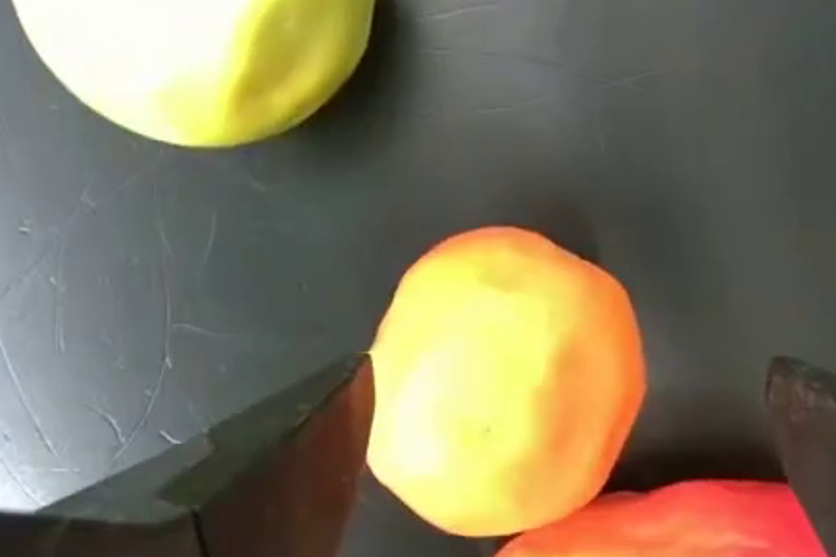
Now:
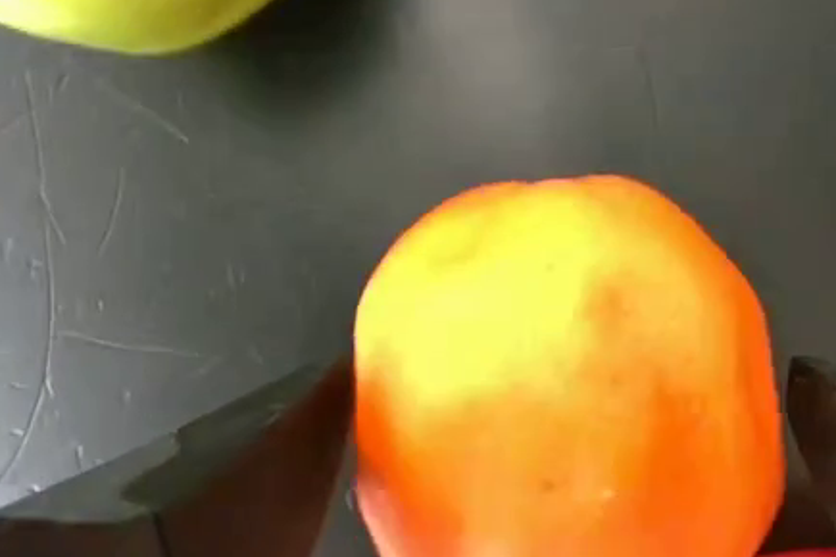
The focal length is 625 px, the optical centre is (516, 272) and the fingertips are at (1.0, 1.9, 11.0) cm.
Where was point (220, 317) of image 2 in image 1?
[283, 312]
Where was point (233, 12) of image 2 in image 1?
[301, 116]
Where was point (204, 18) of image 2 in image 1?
[282, 124]
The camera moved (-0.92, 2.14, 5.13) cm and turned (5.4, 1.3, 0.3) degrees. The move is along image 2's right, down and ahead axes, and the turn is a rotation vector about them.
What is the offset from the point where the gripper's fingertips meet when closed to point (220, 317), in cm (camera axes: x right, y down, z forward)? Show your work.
In image 1: (283, 312)
Lens distortion: small
Without the rotation = (283, 312) rotated by (-5.4, -1.3, -0.3) degrees = (264, 374)
Parallax in y = 374 − 317 = 57 px
Pixels from centre = 374 − 272 = 102 px
Depth = (focal length × move down − pixels from centre × move ahead) ÷ parallax = (625 × 2.14 − 102 × 5.13) ÷ 57 = (1337.5 − 523.26) ÷ 57 = 814.24 ÷ 57 = 14.3 cm
Right of the camera = (x − centre x) × depth ÷ focal length = (220 − 516) × 14.3 ÷ 625 = -6.8 cm
Down from the camera = (y − centre y) × depth ÷ focal length = (317 − 272) × 14.3 ÷ 625 = 1.0 cm
From the fingertips = (right, down, depth) − fingertips = (-6.8, 1.0, 14.3) − (1.0, 1.9, 11.0) = (-7.8, -0.9, 3.3) cm
If I closed now, would that point be between the fingertips? no
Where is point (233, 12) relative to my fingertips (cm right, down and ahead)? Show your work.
In image 1: (301, 116)
Lens distortion: small
Without the rotation = (301, 116) rotated by (-5.4, -1.3, -0.3) degrees = (289, 177)
Parallax in y = 177 − 12 = 165 px
Pixels from centre = 177 − 272 = -95 px
Depth = (focal length × move down − pixels from centre × move ahead) ÷ parallax = (625 × 2.14 − (-95) × 5.13) ÷ 165 = (1337.5 − (-487.35)) ÷ 165 = 1824.85 ÷ 165 = 11.1 cm
Right of the camera = (x − centre x) × depth ÷ focal length = (233 − 516) × 11.1 ÷ 625 = -5.0 cm
Down from the camera = (y − centre y) × depth ÷ focal length = (12 − 272) × 11.1 ÷ 625 = -4.6 cm
From the fingertips = (right, down, depth) − fingertips = (-5.0, -4.6, 11.1) − (1.0, 1.9, 11.0) = (-6.0, -6.5, 0.1) cm
If I closed now, would that point be between the fingertips? no
